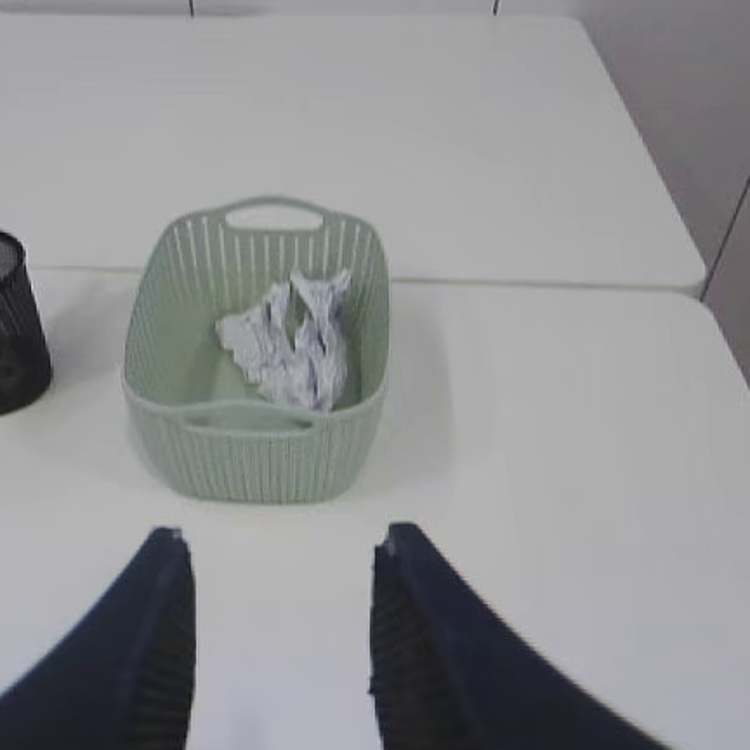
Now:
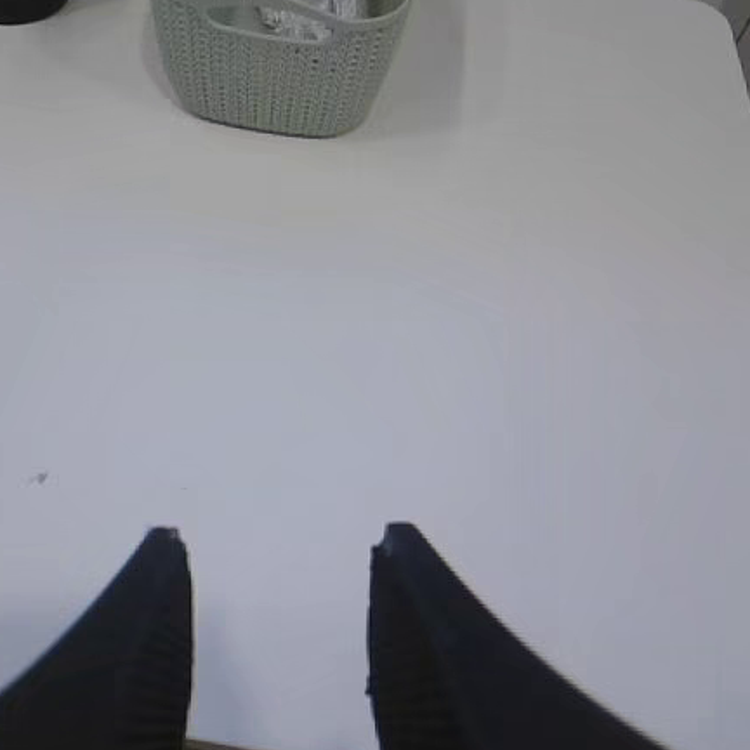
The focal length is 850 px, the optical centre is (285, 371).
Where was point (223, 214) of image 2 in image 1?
[220, 613]
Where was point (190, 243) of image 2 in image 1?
hidden
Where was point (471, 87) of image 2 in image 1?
[463, 421]
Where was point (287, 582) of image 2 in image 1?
out of view
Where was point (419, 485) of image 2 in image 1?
out of view
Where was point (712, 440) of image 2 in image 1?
out of view
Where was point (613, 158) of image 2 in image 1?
[625, 486]
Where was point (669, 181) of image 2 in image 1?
[689, 506]
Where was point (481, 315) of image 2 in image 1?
hidden
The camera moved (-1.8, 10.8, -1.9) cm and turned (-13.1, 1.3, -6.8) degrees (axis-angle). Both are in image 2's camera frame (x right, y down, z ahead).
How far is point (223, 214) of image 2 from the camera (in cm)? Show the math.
Match in image 1: (220, 613)
Lens distortion: small
Corrected for the turn = (220, 613) rotated by (13.1, -1.3, 6.8) degrees = (187, 403)
Shift in y = 403 - 214 = 189 px
Pixels from centre = 403 - 371 = 32 px
Depth = (focal length * move down - pixels from centre * move ahead) / shift = (850 * 10.8 - 32 * (-1.9)) / 189 = (9180 - (-60.8)) / 189 = 9240.8 / 189 = 48.9 cm
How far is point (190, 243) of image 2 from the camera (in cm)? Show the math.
Match in image 1: hidden, so can't triangulate
Depth by eye ≈ 47.4 cm
